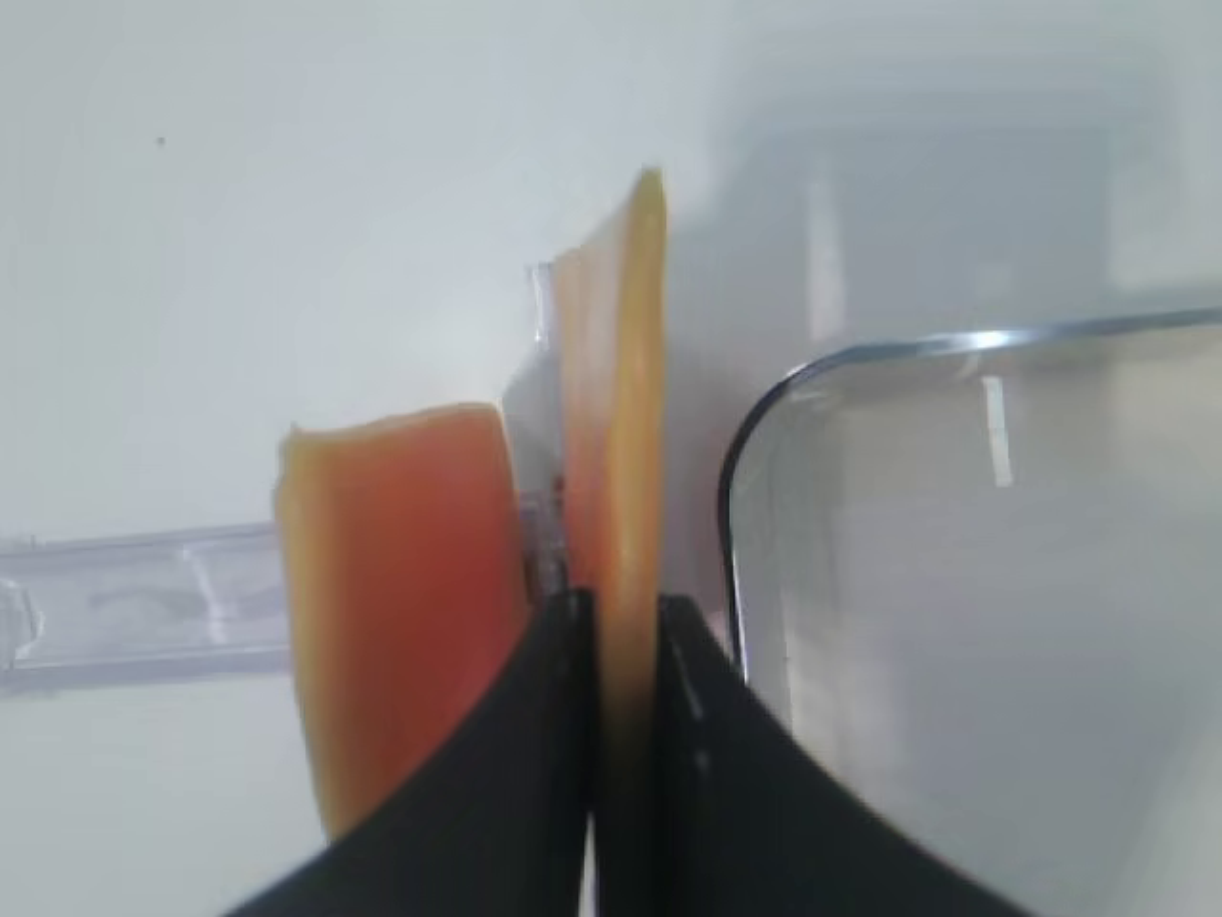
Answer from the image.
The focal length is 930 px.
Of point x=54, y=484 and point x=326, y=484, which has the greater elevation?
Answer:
point x=326, y=484
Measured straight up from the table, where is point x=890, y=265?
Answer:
0 mm
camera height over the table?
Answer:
196 mm
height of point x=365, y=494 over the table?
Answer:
87 mm
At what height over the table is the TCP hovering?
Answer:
82 mm
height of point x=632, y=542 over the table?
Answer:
103 mm
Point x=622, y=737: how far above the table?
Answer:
108 mm
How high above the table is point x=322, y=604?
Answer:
99 mm
